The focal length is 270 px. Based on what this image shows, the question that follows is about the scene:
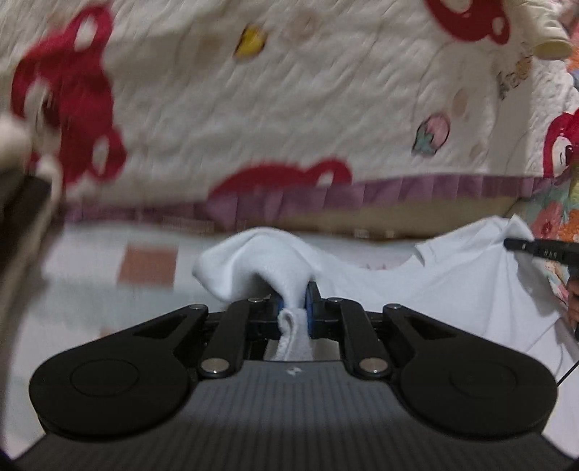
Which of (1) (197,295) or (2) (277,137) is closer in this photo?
(1) (197,295)

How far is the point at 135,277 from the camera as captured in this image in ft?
0.858

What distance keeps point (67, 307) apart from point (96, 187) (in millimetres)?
164

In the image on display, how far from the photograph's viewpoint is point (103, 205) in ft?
1.001

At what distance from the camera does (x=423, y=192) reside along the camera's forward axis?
39.5 centimetres

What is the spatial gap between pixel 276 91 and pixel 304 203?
0.506ft

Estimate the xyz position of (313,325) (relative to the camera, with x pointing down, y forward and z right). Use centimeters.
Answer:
(3.7, 9.9, 0.8)

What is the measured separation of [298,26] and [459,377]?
327 millimetres

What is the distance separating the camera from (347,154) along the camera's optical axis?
0.343 meters

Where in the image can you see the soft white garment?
(452, 275)

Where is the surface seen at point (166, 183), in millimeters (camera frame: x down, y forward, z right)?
(-54, 313, -158)

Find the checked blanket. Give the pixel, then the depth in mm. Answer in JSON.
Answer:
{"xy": [147, 268], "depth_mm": 277}

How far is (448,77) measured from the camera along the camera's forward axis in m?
0.304

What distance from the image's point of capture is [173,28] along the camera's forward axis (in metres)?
0.212

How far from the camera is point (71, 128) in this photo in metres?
0.238

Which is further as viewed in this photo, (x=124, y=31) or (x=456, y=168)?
(x=456, y=168)

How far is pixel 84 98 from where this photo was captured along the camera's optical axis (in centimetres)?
22.4

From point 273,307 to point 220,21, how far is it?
11.26 inches

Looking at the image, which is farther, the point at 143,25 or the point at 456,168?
the point at 456,168
